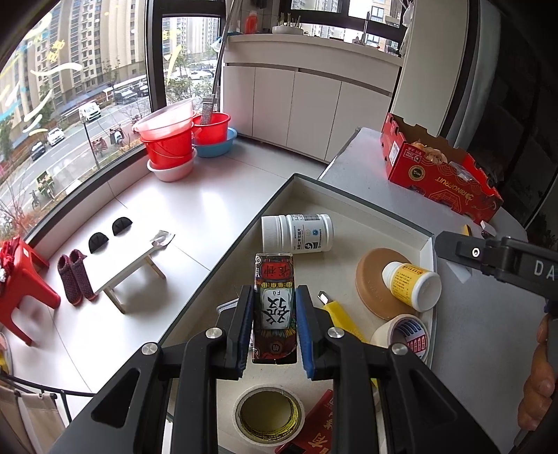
Which way should the brown disc slide to reach the farther side edge of the photo, left or right? left
If you covered the half of the photo that doesn't show the brown disc, which half would stay visible, right or left? right
